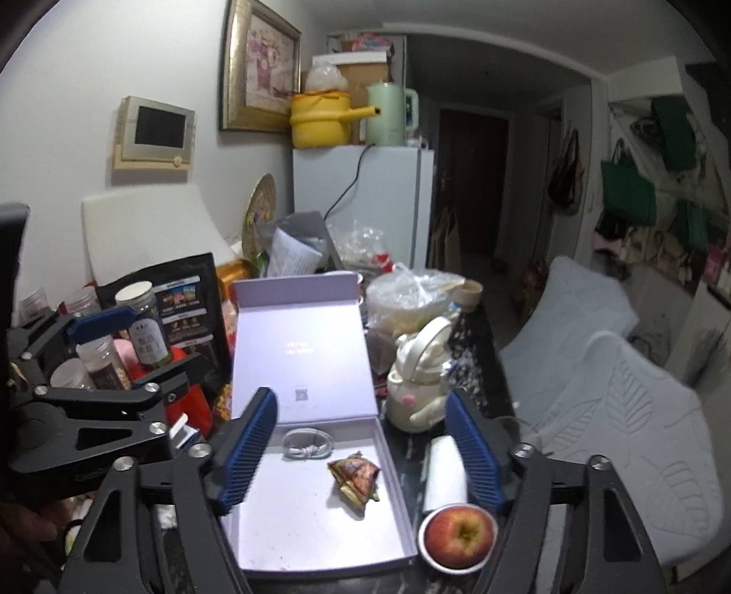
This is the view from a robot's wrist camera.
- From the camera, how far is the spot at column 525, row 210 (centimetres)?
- 286.1cm.
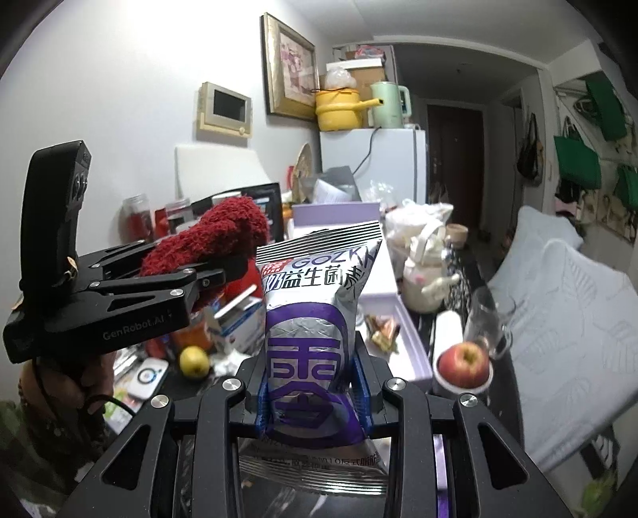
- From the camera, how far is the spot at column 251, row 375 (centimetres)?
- 8.5cm.
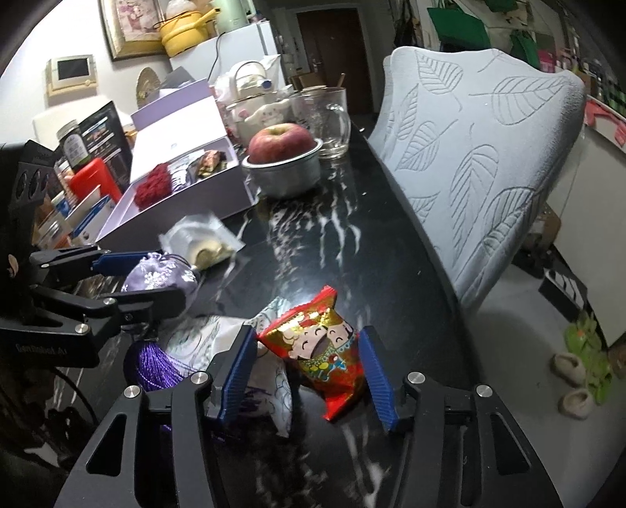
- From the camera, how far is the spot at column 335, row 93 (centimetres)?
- 27.3cm.
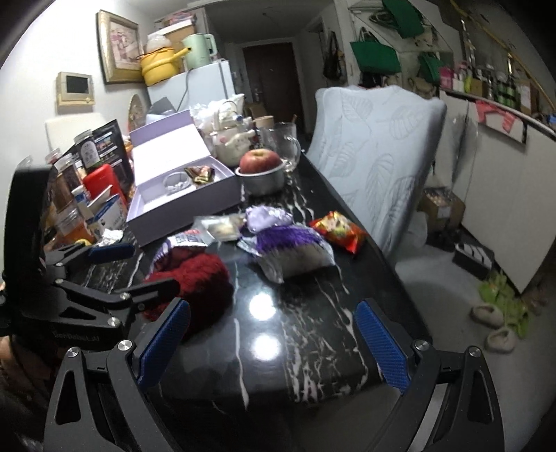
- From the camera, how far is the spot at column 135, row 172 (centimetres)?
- 50.1cm.
